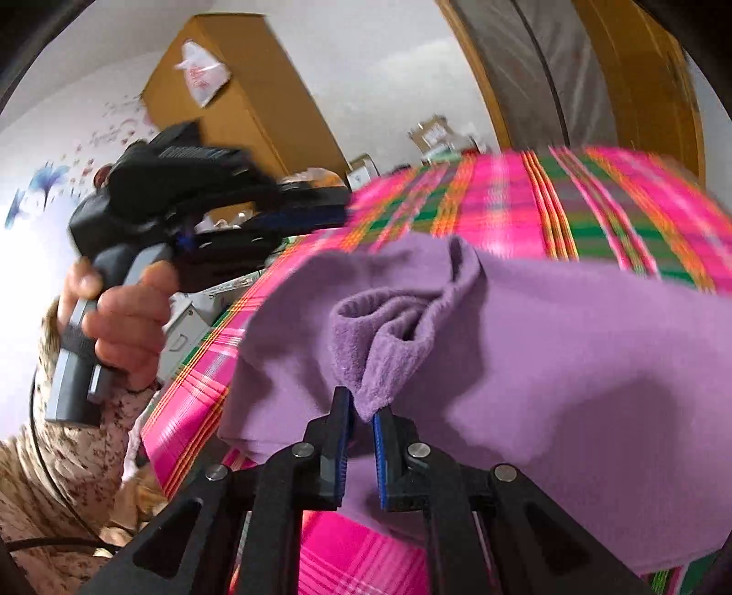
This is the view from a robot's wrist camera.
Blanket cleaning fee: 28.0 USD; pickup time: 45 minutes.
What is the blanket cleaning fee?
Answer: 28.0 USD
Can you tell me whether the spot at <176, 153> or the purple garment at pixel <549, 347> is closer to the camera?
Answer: the spot at <176, 153>
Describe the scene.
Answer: A gripper pinches a fold of purple cloth lying on a bright plaid cover with pink, green and orange stripes. On the left, a hand in a patterned sleeve holds another black gripper device. Behind are a white wall with floral decorations, a tall brown box-like object and some small items.
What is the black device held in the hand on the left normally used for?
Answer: It is a hand-held gripper, normally used for grasping and moving objects.
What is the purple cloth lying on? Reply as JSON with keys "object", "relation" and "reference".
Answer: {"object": "purple cloth", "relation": "on", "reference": "plaid cover"}
